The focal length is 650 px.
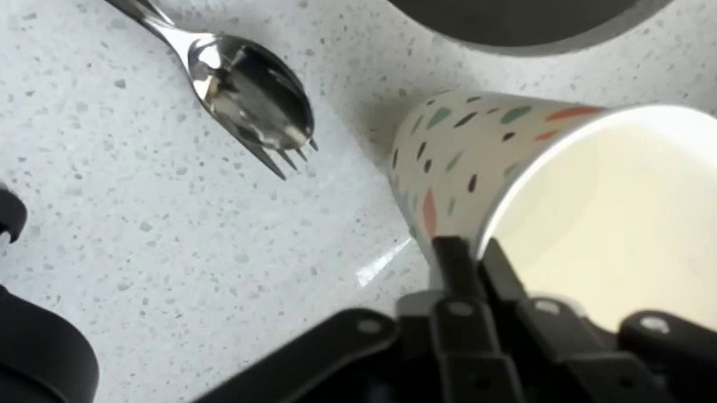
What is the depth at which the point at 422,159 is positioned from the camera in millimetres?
213

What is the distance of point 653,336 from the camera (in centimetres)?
11.8

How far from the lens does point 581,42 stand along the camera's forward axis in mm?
284

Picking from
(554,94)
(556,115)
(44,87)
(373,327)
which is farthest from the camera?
(554,94)

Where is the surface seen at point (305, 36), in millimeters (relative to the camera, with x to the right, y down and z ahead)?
(-20, -63, 248)

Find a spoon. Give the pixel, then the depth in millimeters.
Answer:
(257, 91), 226 millimeters

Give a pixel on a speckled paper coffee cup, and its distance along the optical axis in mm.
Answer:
(455, 148), 194 mm

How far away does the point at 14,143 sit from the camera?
240 mm

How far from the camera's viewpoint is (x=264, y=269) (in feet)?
0.95

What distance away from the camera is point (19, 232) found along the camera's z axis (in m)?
0.24

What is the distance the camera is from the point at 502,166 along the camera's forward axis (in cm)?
16.2

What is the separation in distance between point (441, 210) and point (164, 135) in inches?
4.89

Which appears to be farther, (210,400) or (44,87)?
(44,87)

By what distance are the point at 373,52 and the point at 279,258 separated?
0.10 metres

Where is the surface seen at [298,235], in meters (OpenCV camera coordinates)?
(-0.027, 0.015, 0.286)

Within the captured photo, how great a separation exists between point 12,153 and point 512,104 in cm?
18.2

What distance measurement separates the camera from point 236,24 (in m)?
0.24

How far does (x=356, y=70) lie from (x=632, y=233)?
119 millimetres

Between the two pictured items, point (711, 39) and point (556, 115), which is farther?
point (711, 39)
